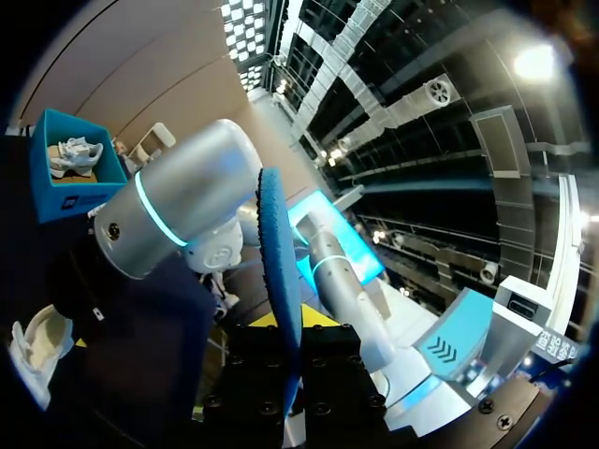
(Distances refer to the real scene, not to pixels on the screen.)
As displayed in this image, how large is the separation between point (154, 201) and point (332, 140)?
7.577 meters

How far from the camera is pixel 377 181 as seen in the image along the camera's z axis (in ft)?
21.264

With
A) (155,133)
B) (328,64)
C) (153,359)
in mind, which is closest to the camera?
(153,359)

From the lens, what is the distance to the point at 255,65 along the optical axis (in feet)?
17.445

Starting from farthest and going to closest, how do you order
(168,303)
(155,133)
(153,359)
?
1. (155,133)
2. (168,303)
3. (153,359)

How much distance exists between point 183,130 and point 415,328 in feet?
14.056

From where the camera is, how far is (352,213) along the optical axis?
8.864 m

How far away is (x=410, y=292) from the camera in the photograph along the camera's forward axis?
721.0 centimetres

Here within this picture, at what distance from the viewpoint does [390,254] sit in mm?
7869

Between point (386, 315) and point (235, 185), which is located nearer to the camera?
point (235, 185)

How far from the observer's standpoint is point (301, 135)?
25.813ft

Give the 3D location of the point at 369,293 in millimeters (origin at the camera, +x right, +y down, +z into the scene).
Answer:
(918, 821, 2337)

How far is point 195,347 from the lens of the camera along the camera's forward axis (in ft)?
1.803

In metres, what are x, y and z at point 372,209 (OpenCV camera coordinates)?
(3.059, -0.822, 7.629)

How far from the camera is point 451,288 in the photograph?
5.475 m

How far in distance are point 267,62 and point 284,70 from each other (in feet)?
2.893

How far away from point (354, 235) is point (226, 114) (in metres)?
2.158

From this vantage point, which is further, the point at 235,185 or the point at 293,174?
the point at 293,174

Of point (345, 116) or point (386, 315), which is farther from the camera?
point (345, 116)

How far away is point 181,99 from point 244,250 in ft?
6.395

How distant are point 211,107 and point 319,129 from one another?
589.5 centimetres

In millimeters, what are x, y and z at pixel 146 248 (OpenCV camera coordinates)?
(-138, 17, 142)

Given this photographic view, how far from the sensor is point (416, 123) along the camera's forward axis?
3683mm
